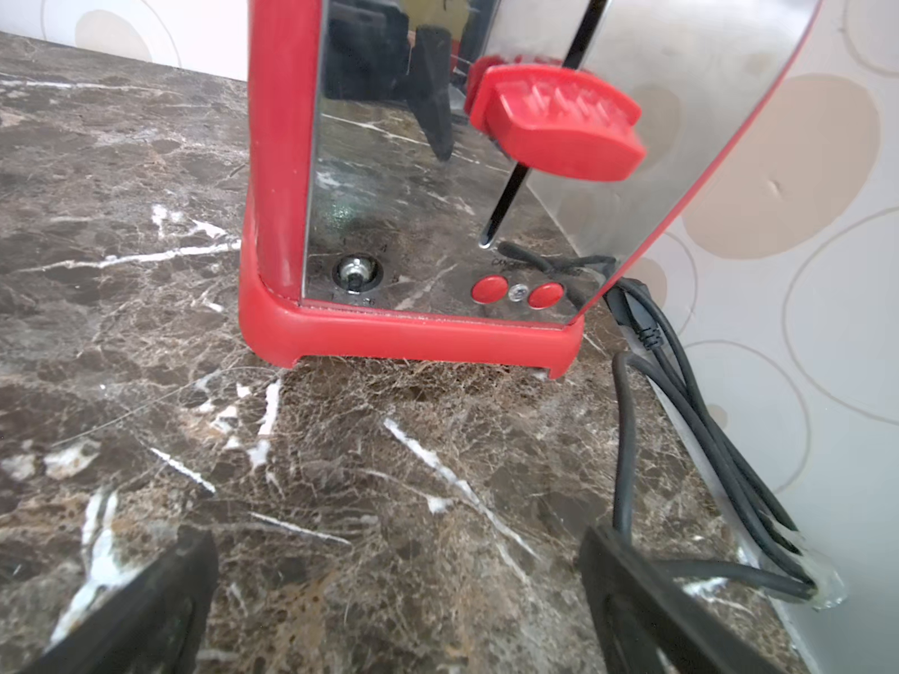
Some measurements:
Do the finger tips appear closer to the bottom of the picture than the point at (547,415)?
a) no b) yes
b
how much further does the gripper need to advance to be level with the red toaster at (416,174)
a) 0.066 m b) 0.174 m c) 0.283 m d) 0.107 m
a
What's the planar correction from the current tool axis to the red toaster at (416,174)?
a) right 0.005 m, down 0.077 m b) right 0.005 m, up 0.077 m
b
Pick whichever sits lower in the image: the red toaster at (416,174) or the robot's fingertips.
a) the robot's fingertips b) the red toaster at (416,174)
a
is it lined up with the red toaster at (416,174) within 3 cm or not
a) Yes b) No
b
